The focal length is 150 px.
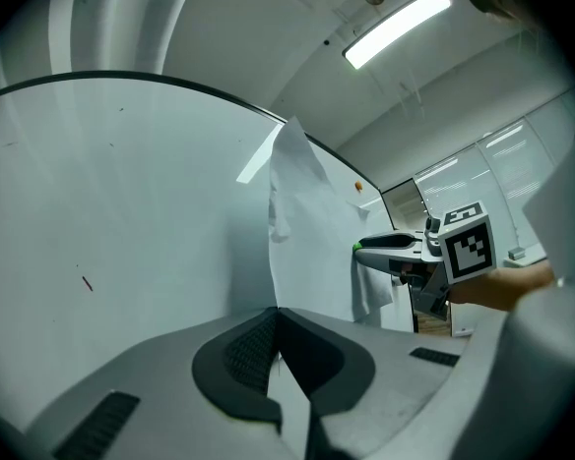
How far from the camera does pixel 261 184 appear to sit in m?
0.161

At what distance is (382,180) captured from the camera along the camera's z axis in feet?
7.172

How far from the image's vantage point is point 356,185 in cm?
38.0

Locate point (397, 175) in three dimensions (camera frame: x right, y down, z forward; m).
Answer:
(1.742, -0.876, 2.014)

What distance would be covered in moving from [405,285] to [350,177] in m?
0.444

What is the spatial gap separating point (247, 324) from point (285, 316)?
27mm

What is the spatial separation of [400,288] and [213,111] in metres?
0.621

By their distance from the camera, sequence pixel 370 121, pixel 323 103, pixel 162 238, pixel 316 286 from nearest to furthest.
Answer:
pixel 162 238 < pixel 316 286 < pixel 323 103 < pixel 370 121

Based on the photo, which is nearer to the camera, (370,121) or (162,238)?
(162,238)

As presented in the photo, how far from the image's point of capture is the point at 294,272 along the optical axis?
0.153 m

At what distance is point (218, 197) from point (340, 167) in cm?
32.5

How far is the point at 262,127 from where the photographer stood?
20.1cm

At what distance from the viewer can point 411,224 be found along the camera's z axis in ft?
7.456

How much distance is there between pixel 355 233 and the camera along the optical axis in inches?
10.56

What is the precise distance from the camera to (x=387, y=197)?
7.776 feet

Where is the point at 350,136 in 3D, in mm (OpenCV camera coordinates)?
(1105, -1652, 2288)

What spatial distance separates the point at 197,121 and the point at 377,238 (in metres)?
0.317

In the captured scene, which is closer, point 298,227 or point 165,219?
point 165,219

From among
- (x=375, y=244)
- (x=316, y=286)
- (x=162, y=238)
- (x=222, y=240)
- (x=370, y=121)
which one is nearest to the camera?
(x=162, y=238)

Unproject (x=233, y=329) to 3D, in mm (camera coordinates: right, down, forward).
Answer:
(-27, 52, 65)

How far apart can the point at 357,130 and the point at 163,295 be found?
3.016 metres

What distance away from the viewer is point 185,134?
118mm

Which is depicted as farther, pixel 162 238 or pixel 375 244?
pixel 375 244
